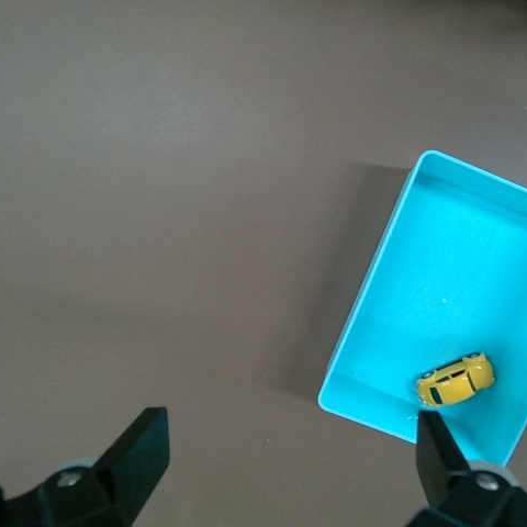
approach-axis distance from the fingertips to the car at (447, 384): 0.37 metres
the car at (447, 384) L-R distance from jaws: right by 0.17 metres
